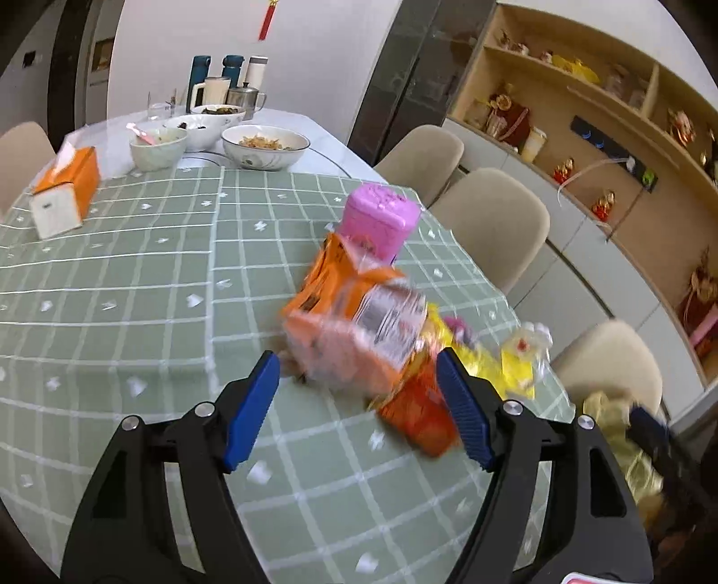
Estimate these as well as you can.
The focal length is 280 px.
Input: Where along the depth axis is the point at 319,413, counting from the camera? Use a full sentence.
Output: The range from the camera to the point at 319,413 is 20.6 cm.
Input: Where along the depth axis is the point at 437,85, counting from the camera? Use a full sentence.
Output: The range from the camera to the point at 437,85 is 114.8 cm.
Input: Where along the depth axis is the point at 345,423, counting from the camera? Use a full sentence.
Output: The range from the camera to the point at 345,423 is 20.7 cm.
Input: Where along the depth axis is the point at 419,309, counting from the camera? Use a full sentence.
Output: The range from the camera to the point at 419,309 is 26.4 cm.
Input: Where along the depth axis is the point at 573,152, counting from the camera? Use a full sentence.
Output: The range from the camera to the point at 573,152 is 85.3 cm.
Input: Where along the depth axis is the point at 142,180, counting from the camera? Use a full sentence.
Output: The range from the camera to the point at 142,180 is 33.5 cm.
